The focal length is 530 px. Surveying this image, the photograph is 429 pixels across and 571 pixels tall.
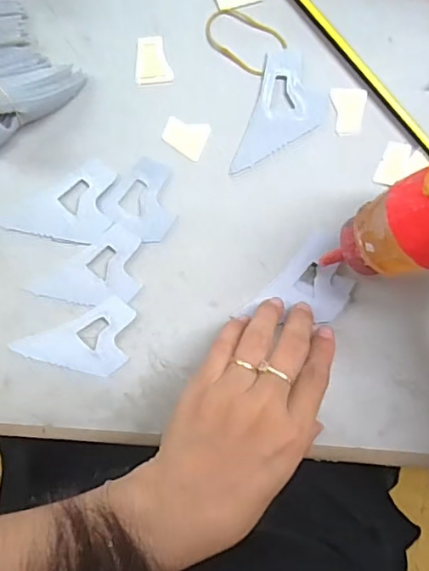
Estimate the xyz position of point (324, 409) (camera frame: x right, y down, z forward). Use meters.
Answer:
(0.076, 0.086, 0.372)

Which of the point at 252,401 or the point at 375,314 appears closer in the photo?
the point at 252,401

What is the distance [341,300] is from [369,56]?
0.159 m

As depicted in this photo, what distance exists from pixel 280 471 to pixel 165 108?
0.228 m

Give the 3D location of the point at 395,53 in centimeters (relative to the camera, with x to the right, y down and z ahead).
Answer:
(11.7, -15.0, 34.4)

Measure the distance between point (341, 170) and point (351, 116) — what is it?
3.5 centimetres

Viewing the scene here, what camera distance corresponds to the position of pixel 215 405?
0.294 m

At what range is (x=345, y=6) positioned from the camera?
1.108 ft

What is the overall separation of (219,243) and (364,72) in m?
0.143

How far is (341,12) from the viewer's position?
0.338 m

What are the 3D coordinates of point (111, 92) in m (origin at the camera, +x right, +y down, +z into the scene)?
(-0.065, -0.123, 0.335)

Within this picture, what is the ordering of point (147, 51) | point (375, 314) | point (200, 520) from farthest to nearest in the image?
point (375, 314) → point (147, 51) → point (200, 520)

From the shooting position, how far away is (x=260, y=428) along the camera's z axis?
0.286 m

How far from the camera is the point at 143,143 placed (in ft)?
1.111

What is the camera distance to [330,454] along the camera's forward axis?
378 millimetres

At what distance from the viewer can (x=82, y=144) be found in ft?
1.103

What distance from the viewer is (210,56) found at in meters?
0.335

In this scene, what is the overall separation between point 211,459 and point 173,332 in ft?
0.331

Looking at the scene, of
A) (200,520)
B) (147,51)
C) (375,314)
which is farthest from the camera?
(375,314)

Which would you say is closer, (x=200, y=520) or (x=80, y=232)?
(x=200, y=520)

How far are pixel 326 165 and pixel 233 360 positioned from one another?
145 mm

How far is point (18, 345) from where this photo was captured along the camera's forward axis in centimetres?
35.1
